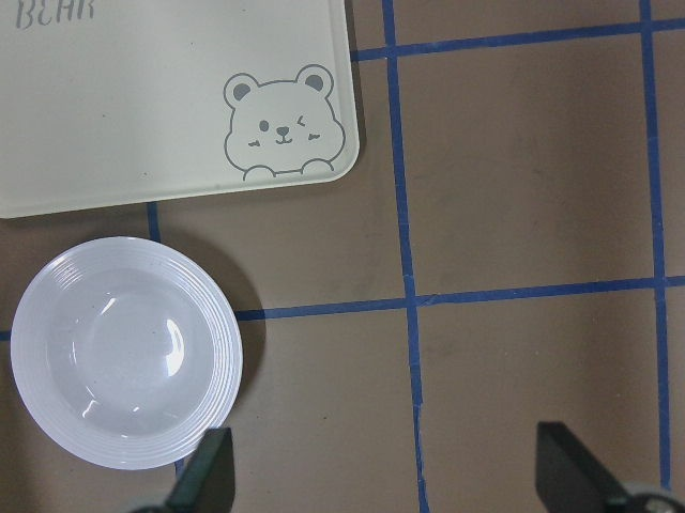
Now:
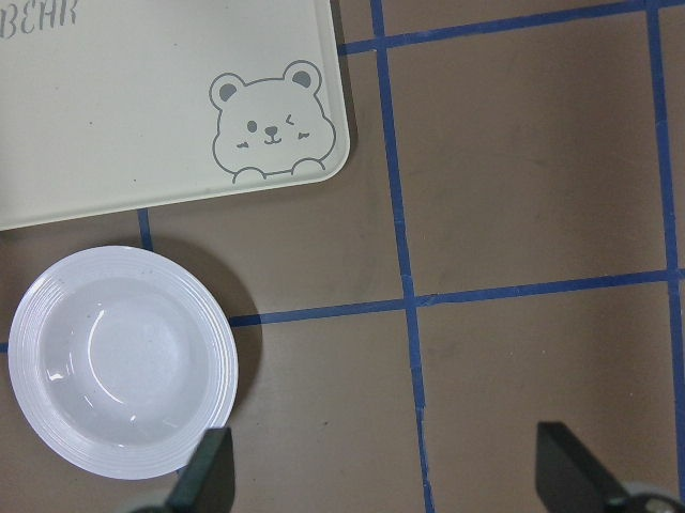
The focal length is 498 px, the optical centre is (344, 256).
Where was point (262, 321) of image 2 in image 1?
[266, 316]
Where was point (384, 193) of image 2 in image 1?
[390, 196]
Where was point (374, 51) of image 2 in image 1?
[384, 59]
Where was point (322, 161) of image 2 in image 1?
[331, 163]
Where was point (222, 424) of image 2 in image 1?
[223, 419]
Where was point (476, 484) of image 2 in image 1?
[469, 480]
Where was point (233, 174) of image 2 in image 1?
[244, 172]
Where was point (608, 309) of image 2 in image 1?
[599, 313]
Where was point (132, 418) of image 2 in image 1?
[133, 409]
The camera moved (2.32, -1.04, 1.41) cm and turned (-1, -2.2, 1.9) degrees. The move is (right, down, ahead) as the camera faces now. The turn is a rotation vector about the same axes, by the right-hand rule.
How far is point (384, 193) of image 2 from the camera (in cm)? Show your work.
Same point in image 1: (390, 196)
Lens distortion: small
Corrected for the turn = (390, 196) rotated by (1, 2.2, -1.9) degrees = (407, 185)
Parallax in x = 407 - 384 = 23 px
Pixels from centre = 407 - 344 = 63 px
Depth = (focal length * move right - pixels from centre * move ahead) / parallax = (498 * 2.32 - 63 * 1.41) / 23 = (1155.36 - 88.83) / 23 = 1066.53 / 23 = 46.4 cm
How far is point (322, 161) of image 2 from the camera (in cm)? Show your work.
Same point in image 1: (331, 163)
Lens distortion: small
Corrected for the turn = (331, 163) rotated by (1, 2.2, -1.9) degrees = (347, 154)
Parallax in x = 347 - 322 = 25 px
Pixels from centre = 347 - 344 = 3 px
Depth = (focal length * move right - pixels from centre * move ahead) / parallax = (498 * 2.32 - 3 * 1.41) / 25 = (1155.36 - 4.23) / 25 = 1151.13 / 25 = 46.0 cm
